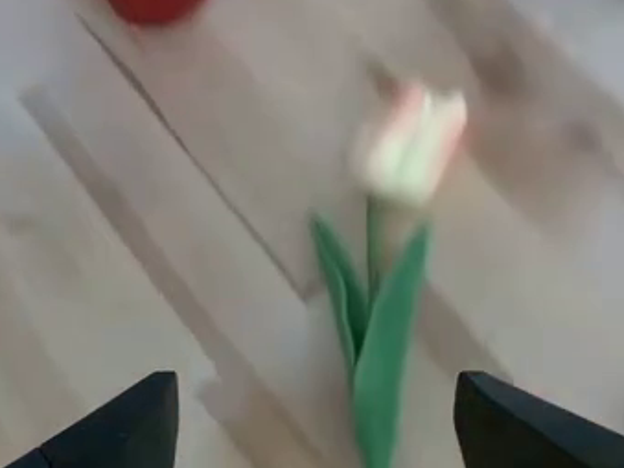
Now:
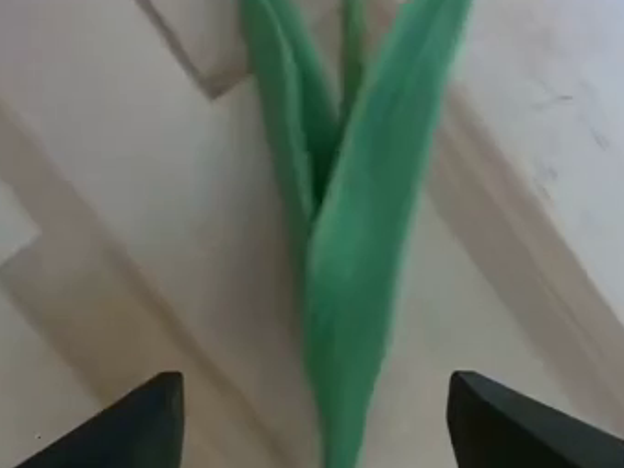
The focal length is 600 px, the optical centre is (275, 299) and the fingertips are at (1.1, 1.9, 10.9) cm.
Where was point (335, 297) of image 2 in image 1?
[368, 397]
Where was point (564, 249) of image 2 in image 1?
[505, 376]
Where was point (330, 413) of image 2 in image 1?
[370, 465]
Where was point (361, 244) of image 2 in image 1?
[380, 370]
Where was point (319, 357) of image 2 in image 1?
[362, 435]
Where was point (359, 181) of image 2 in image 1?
[377, 345]
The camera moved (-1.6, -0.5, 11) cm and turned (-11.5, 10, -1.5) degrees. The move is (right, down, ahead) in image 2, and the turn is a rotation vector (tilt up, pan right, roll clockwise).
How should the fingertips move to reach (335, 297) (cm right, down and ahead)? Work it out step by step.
In image 1: (368, 397)
Lens distortion: small
With the camera's turn undone = (368, 397) rotated by (11.5, -10, 1.5) degrees = (261, 276)
Disparity in x = 261 - 335 = -74 px
Pixels from centre = 261 - 275 = -14 px
Depth = (focal length * move right - pixels from centre * move ahead) / disparity = (600 * (-1.6) - (-14) * 11) / (-74) = (-960 - (-154)) / (-74) = -806 / (-74) = 10.9 cm
Right of the camera = (x - centre x) * depth / focal length = (335 - 275) * 10.9 / 600 = 1.1 cm
Down from the camera = (y - centre y) * depth / focal length = (297 - 299) * 10.9 / 600 = 0.0 cm
From the fingertips = (right, down, depth) - fingertips = (1.1, 0.0, 10.9) - (1.1, 1.9, 10.9) = (0.0, -1.9, 0.0) cm
Between the fingers? maybe
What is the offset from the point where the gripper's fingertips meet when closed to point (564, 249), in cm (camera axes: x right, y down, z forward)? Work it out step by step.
In image 1: (505, 376)
Lens distortion: small
With the camera's turn undone = (505, 376) rotated by (11.5, -10, 1.5) degrees = (390, 258)
Disparity in x = 390 - 564 = -174 px
Pixels from centre = 390 - 275 = 115 px
Depth = (focal length * move right - pixels from centre * move ahead) / disparity = (600 * (-1.6) - 115 * 11) / (-174) = (-960 - 1265) / (-174) = -2225 / (-174) = 12.8 cm
Right of the camera = (x - centre x) * depth / focal length = (564 - 275) * 12.8 / 600 = 6.2 cm
Down from the camera = (y - centre y) * depth / focal length = (249 - 299) * 12.8 / 600 = -1.1 cm
From the fingertips = (right, down, depth) - fingertips = (6.2, -1.1, 12.8) - (1.1, 1.9, 10.9) = (5.1, -3.0, 1.9) cm
Between the fingers? no
